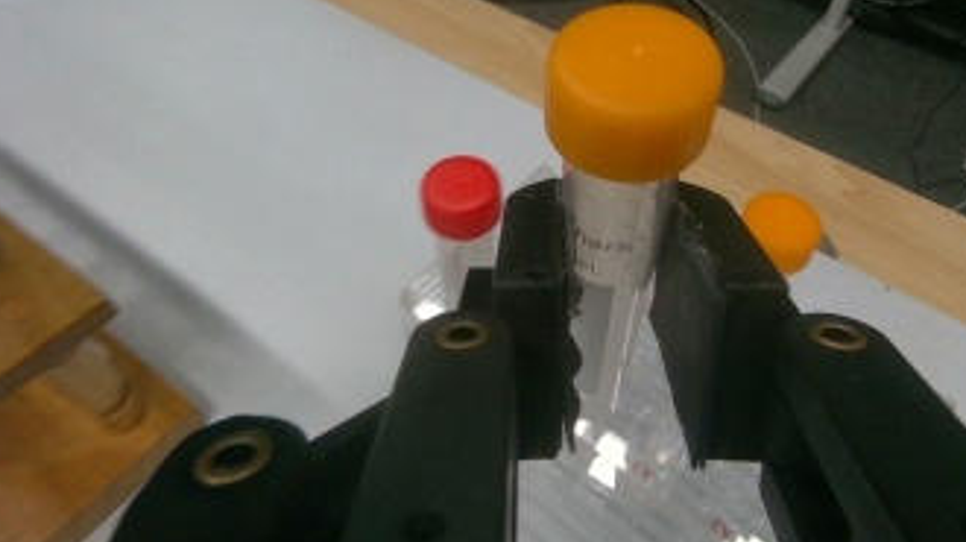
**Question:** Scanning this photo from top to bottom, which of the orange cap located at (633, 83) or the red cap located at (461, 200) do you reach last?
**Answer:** the red cap

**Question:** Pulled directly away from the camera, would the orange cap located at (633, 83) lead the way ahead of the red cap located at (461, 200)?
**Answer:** no

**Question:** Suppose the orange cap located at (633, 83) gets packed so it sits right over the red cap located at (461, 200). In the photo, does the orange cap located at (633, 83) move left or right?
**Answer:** left

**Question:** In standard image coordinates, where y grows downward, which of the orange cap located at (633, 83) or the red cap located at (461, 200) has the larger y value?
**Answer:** the red cap

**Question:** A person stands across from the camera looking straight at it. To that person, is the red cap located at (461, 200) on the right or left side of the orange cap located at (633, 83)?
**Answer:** right

